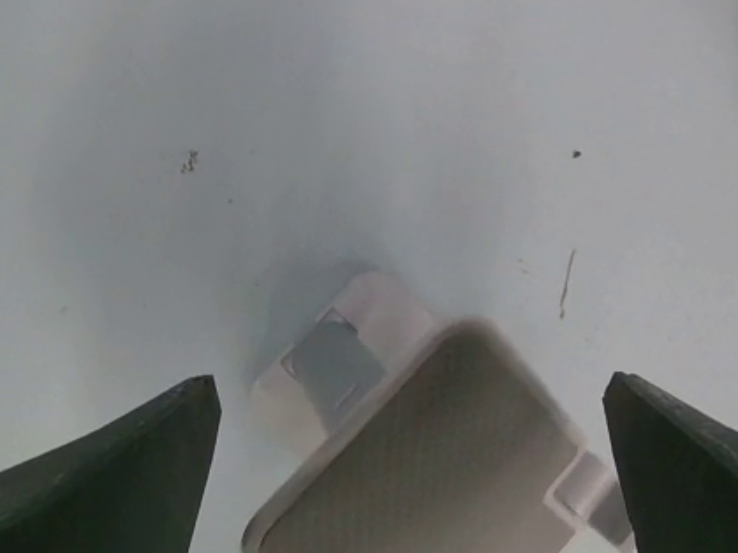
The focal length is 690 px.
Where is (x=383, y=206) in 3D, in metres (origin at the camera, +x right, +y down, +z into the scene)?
(0.005, -0.025, 0.245)

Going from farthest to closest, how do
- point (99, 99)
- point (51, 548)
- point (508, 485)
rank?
1. point (99, 99)
2. point (508, 485)
3. point (51, 548)

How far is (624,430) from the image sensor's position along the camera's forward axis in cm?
13.0

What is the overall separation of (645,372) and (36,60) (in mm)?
241

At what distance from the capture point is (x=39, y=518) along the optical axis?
85mm

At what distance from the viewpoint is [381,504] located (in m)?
0.15

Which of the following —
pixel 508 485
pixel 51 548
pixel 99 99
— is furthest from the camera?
pixel 99 99

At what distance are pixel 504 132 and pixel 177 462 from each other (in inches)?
6.64

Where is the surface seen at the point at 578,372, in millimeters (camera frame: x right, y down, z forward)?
(78, 36, 251)

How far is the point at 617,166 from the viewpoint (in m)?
0.25

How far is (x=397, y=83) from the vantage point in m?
0.24

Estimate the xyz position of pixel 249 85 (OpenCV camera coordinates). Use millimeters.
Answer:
(-41, -65, 241)

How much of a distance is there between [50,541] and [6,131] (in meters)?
0.19

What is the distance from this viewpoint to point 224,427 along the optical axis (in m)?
0.24

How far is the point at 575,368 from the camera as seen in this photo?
0.25m

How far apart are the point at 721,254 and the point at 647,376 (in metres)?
0.06

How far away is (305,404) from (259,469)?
2.8cm

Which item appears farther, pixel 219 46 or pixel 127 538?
pixel 219 46

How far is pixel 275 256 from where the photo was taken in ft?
0.80

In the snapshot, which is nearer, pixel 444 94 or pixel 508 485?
pixel 508 485

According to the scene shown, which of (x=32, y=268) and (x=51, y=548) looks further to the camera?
(x=32, y=268)

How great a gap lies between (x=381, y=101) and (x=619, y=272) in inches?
4.23

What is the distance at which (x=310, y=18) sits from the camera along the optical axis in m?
0.24
